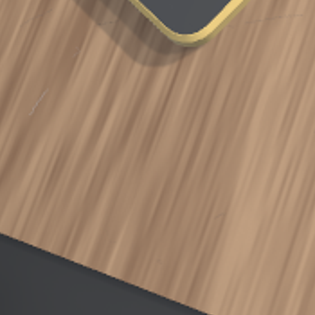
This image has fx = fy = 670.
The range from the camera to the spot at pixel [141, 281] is 20.7 centimeters.
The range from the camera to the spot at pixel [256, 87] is 20.4 centimeters.
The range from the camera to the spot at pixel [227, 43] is 20.9 centimeters.
